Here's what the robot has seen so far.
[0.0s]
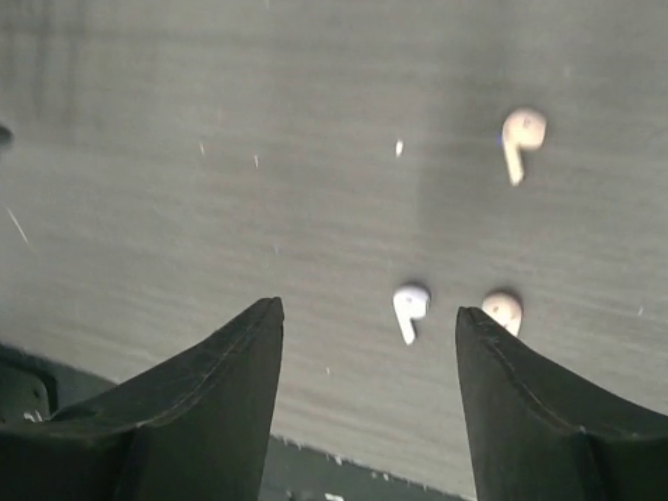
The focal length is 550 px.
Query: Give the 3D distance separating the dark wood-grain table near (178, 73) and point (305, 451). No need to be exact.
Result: roughly 23cm
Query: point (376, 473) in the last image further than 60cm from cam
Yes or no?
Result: no
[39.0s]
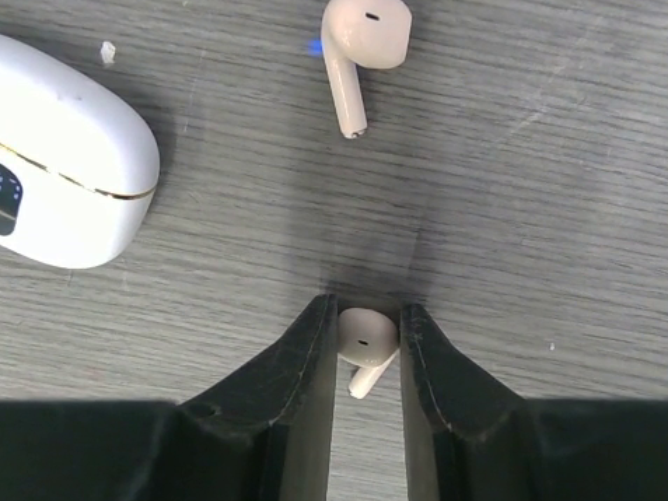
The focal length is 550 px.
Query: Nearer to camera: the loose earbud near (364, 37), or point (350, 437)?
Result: the loose earbud near (364, 37)
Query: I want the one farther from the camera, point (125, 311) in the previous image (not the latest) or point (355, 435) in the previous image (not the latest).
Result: point (125, 311) in the previous image (not the latest)
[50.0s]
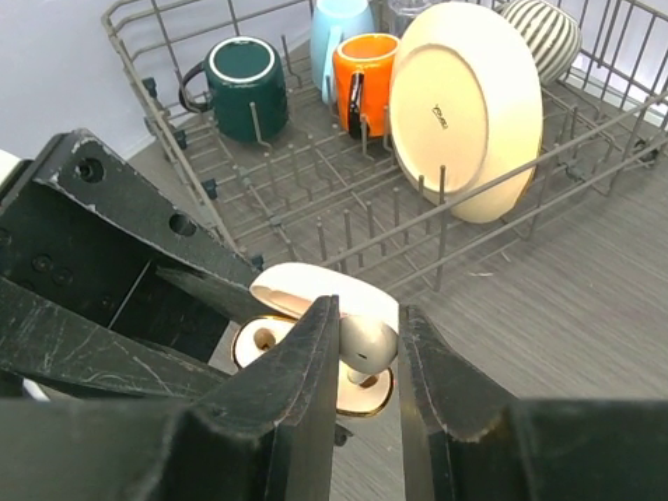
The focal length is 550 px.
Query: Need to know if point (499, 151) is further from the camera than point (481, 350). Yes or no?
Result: no
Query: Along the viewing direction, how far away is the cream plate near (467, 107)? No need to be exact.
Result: roughly 45cm
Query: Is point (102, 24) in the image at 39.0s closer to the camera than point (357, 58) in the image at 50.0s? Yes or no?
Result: yes
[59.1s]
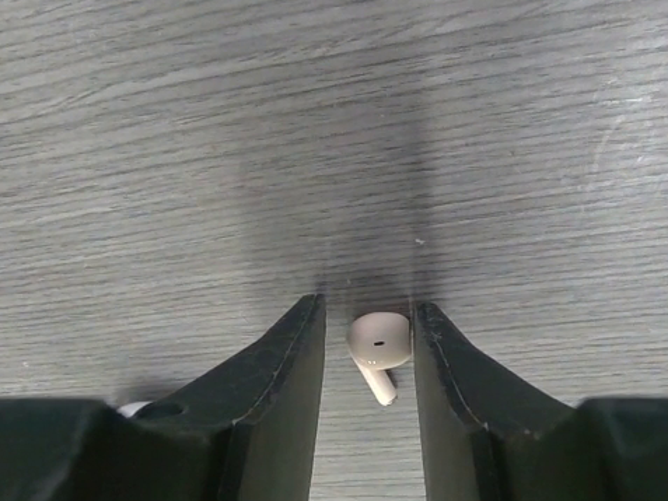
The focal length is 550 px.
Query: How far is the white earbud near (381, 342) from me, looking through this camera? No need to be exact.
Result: roughly 15cm
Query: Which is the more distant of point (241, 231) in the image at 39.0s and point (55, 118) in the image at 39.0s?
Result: point (241, 231) in the image at 39.0s
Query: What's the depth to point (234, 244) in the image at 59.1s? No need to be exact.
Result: roughly 15cm
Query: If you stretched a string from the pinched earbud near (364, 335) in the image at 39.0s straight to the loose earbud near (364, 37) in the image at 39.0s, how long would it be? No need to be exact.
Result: roughly 8cm
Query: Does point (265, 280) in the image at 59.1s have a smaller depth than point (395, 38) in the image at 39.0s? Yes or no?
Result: no
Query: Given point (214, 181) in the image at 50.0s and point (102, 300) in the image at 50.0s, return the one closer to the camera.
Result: point (102, 300) in the image at 50.0s
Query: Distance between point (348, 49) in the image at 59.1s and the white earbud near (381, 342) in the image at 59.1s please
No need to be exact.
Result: roughly 7cm
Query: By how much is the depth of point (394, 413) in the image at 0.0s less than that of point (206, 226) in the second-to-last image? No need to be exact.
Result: 29cm
